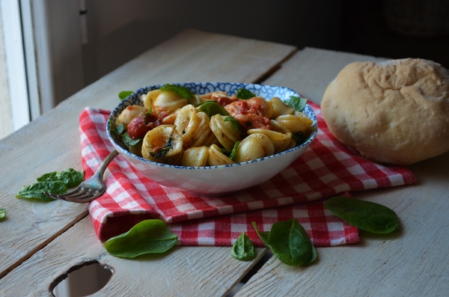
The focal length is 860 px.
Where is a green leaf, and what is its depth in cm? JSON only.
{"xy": [364, 214], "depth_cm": 79.6}
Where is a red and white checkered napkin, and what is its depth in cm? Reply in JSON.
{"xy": [239, 206], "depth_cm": 80.5}
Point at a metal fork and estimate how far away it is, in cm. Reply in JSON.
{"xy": [88, 185], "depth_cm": 84.1}
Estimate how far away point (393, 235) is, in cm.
78.6
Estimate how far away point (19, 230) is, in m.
0.786
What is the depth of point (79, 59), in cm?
125.6
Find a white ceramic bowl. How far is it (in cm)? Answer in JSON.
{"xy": [223, 172], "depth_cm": 77.6}
